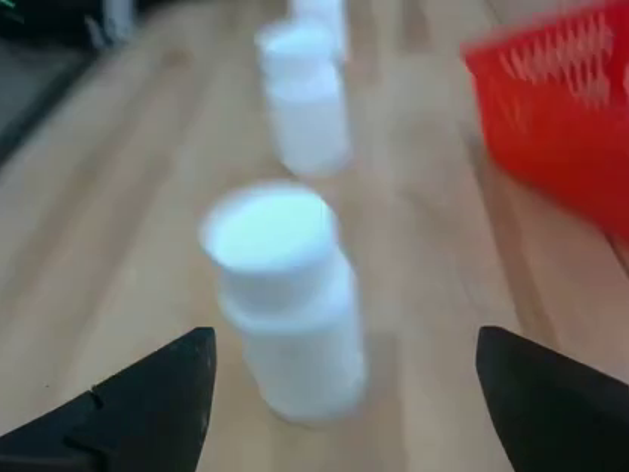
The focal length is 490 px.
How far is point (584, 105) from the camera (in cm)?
17.5
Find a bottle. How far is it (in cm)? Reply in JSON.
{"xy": [269, 233], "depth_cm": 13.2}
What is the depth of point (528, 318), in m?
0.182
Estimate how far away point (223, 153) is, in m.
0.315
